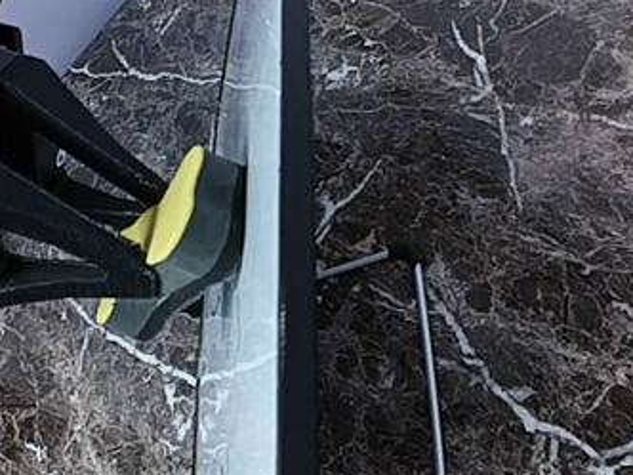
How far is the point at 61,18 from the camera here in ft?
2.428

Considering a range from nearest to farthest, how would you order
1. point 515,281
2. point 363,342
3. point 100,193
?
point 100,193 < point 515,281 < point 363,342

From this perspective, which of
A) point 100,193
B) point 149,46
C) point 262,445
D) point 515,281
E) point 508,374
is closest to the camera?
point 262,445

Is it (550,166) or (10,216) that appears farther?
(550,166)

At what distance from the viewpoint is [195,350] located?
1.412ft

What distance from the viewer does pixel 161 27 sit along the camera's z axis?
2.168 feet

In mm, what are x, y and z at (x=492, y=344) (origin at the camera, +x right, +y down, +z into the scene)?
(92, 56, 331)

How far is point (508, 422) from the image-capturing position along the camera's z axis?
308 millimetres

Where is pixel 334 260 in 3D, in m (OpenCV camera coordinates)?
(0.011, 0.014, 0.409)

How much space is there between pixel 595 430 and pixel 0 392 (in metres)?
0.468

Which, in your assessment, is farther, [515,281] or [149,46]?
[149,46]

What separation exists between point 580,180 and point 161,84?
41.0 centimetres

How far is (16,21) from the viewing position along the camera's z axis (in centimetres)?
70.4

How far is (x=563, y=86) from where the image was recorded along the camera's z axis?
38.1cm

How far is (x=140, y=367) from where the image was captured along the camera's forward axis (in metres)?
0.446

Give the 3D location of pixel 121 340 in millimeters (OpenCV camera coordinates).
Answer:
(-145, 78, 469)

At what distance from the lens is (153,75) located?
2.036ft

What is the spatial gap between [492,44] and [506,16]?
1.10 inches

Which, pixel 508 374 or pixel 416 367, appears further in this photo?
pixel 416 367

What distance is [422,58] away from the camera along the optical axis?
45.0 centimetres

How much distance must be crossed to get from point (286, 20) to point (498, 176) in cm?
27.0

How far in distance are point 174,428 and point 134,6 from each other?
0.523m
